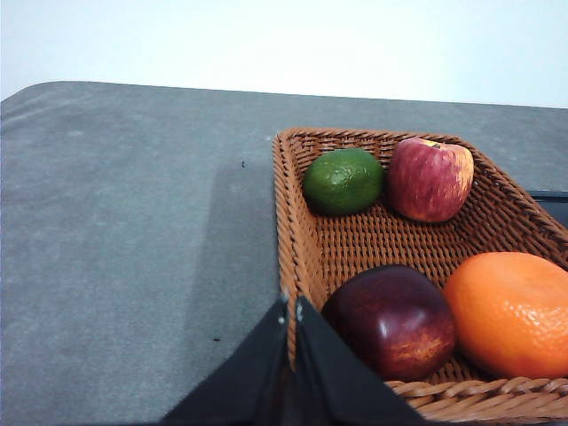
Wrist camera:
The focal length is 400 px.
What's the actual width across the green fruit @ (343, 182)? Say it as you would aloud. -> seven centimetres
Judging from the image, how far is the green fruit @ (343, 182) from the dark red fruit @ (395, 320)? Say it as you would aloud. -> sixteen centimetres
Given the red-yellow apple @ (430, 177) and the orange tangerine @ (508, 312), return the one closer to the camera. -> the orange tangerine
